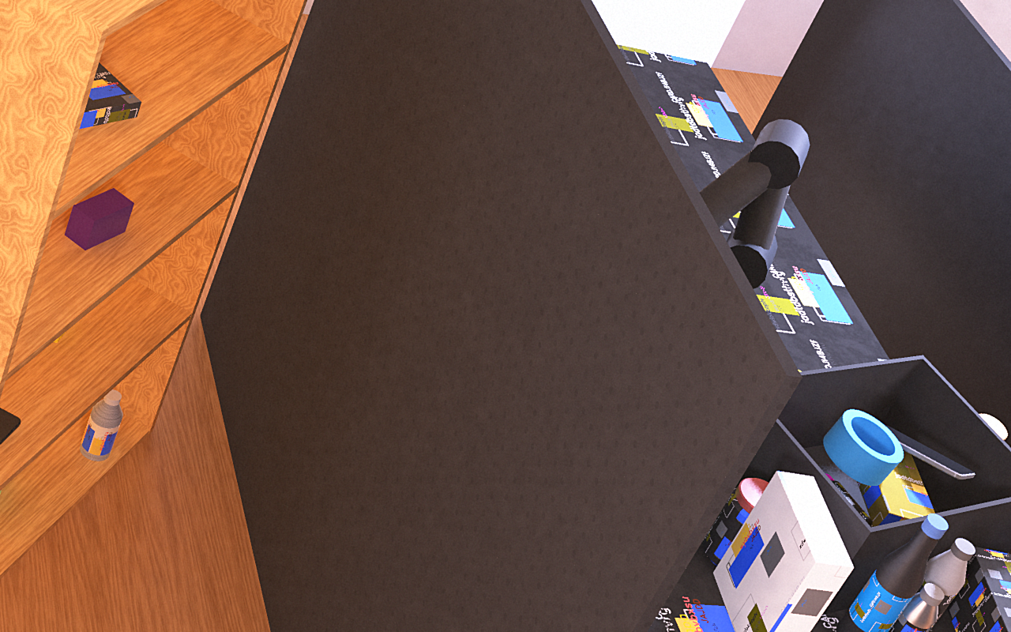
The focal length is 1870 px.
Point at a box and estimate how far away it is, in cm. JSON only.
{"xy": [783, 560], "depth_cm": 240.6}
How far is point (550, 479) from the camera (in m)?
2.44
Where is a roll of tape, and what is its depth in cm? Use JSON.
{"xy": [862, 448], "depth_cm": 261.8}
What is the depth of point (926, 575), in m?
2.56
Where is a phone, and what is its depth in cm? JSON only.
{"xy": [932, 457], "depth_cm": 272.9}
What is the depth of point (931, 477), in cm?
289.2
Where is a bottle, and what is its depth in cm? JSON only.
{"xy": [894, 581], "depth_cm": 247.7}
